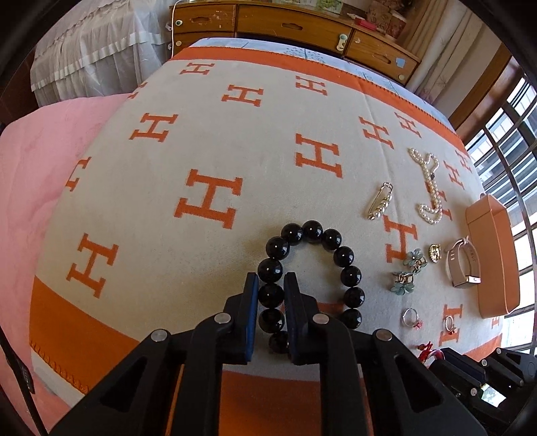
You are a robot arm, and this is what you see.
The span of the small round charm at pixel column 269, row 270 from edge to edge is 1.5 centimetres.
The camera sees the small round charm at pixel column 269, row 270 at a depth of 12.2 centimetres.
